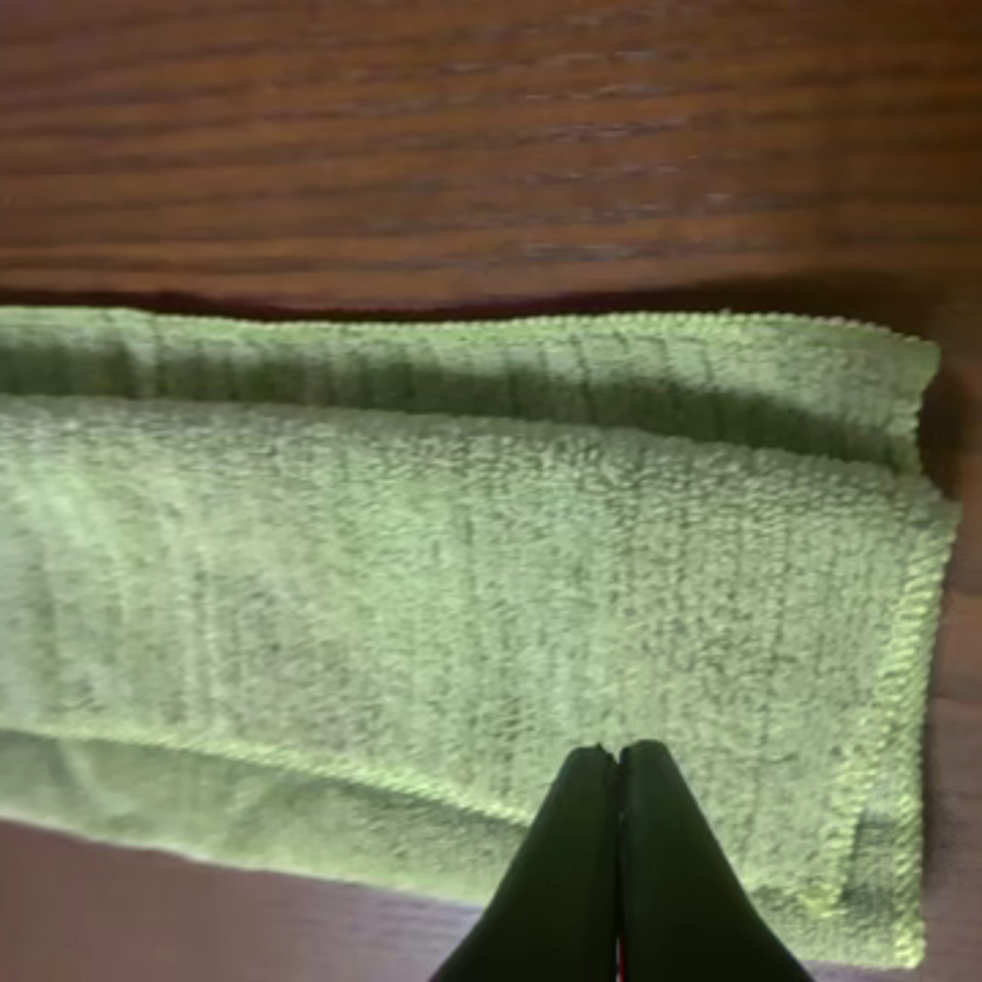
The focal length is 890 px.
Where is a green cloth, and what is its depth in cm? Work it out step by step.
Pixel: (216, 587)
Opposite edges: (312, 873), (356, 326)
Size in pixels = √((356 - 312)² + (873 - 326)²) = 549 px
Real size ≈ 11.2 cm
Distance = focal length · real size / size in pixels = 890 · 11.2 / 549 = 18.2 cm
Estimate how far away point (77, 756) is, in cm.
19.6
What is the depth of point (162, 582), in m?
0.178
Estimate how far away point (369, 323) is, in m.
0.168
